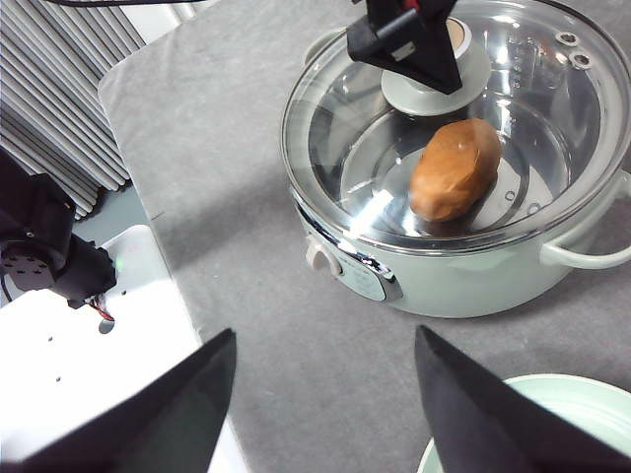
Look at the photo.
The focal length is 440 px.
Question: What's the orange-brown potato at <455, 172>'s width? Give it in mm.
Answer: ~58 mm

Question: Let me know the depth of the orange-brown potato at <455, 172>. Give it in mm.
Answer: ~331 mm

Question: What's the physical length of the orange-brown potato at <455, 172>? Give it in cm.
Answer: ~8.9 cm

